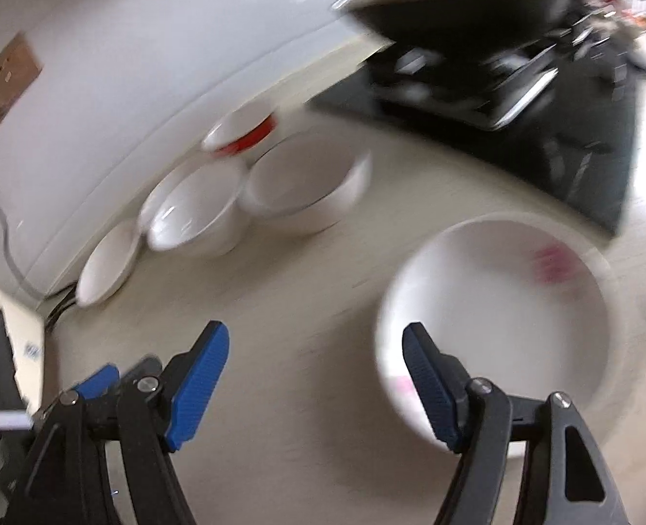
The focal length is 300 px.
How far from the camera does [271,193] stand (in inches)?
10.73

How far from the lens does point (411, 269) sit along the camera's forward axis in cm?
18.2

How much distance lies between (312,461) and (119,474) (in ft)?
0.698

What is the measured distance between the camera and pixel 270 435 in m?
0.186

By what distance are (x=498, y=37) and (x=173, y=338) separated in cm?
43.9

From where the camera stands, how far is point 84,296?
0.356m

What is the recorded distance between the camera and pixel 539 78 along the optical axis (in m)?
0.258

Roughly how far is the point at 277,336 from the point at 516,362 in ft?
0.567

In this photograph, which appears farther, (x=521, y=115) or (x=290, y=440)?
(x=521, y=115)

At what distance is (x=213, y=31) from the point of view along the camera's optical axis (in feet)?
1.144

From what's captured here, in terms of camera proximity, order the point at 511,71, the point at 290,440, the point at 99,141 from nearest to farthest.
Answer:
the point at 290,440 → the point at 511,71 → the point at 99,141

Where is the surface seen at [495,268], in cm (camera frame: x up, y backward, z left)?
(-0.5, -16.9, -11.0)

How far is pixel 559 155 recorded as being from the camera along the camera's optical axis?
0.207m

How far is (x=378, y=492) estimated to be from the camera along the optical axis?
0.136 m

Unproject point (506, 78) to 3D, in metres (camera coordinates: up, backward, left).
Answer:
(0.203, -0.239, -0.207)

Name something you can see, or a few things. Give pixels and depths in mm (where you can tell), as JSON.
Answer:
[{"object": "white bowl", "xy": [196, 218], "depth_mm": 317}, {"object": "hob", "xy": [530, 106], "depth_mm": 252}, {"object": "flat plate", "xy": [108, 262], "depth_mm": 389}, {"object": "black wok", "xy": [448, 9]}, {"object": "red-banded bowl", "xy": [242, 133]}, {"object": "larger bowl", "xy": [307, 184], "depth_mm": 292}]

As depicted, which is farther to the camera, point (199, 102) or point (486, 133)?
point (199, 102)

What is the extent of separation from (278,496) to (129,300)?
12.06 inches
